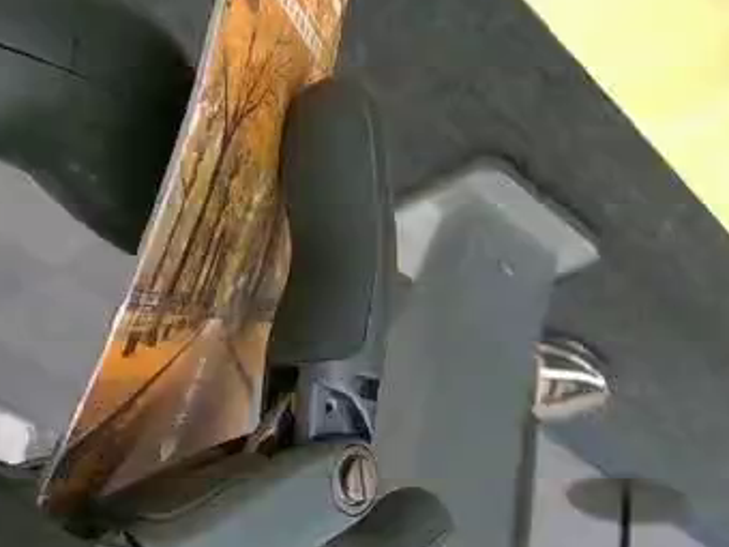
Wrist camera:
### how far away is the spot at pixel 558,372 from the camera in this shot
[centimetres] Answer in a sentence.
The estimated depth of the spot at pixel 558,372 from the camera is 190 centimetres.

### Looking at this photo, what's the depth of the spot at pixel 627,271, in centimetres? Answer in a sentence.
The depth of the spot at pixel 627,271 is 163 centimetres.

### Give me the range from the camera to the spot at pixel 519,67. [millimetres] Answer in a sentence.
The depth of the spot at pixel 519,67 is 1292 millimetres.

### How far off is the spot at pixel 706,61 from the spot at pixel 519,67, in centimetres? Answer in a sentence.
The real-world distance between the spot at pixel 519,67 and the spot at pixel 706,61 is approximately 104 centimetres.

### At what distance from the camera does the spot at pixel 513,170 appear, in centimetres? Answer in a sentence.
The camera is separated from the spot at pixel 513,170 by 145 centimetres.

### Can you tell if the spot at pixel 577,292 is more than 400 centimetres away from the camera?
No

